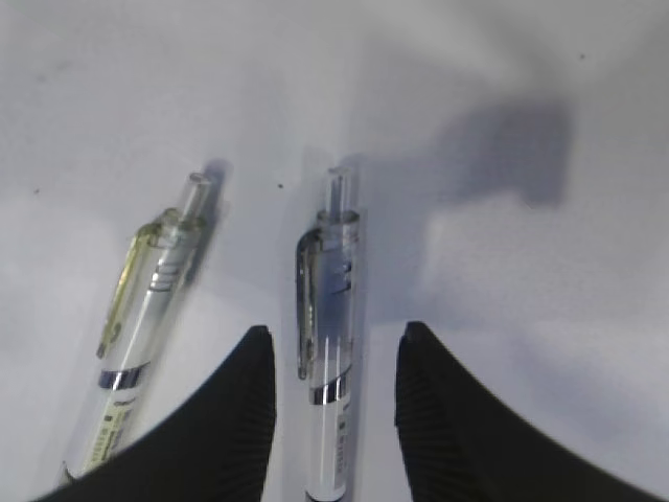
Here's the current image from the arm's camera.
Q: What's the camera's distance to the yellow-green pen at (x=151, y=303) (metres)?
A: Looks like 0.131 m.
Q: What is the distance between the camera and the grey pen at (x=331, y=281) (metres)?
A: Approximately 0.128 m.
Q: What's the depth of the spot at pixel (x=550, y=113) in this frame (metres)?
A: It's about 0.124 m away.
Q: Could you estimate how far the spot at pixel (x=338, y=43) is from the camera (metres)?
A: Somewhere near 0.120 m.
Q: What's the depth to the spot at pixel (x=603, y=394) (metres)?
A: Approximately 0.147 m.
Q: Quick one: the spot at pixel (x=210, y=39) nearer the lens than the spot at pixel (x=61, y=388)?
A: yep
